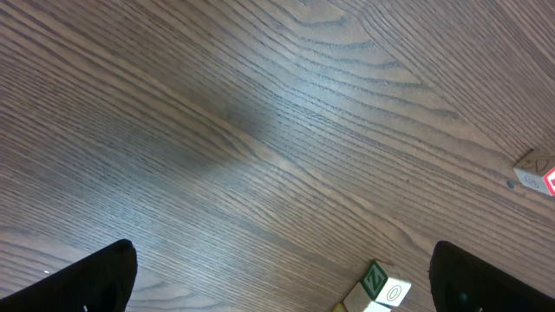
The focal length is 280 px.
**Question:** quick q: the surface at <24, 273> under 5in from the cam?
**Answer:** No.

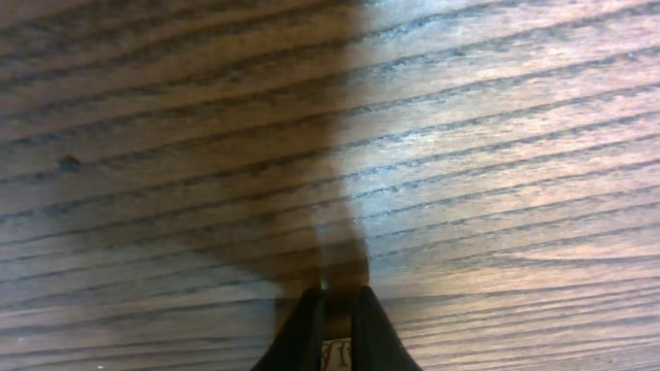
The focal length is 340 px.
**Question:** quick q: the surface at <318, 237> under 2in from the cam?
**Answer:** No.

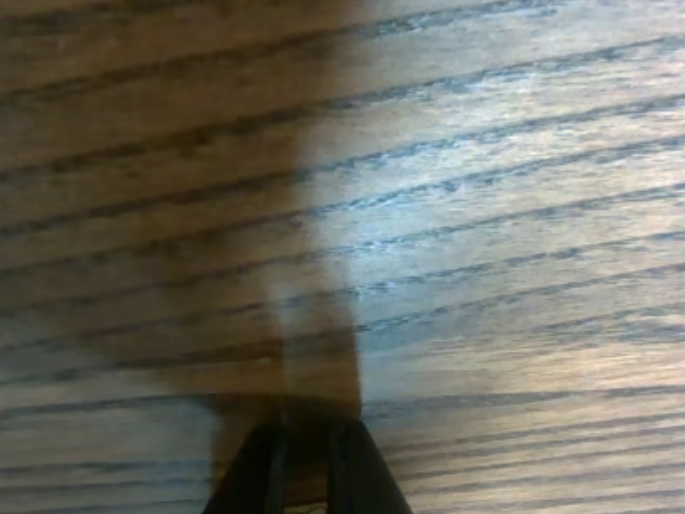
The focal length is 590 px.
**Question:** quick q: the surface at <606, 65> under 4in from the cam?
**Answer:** Yes.

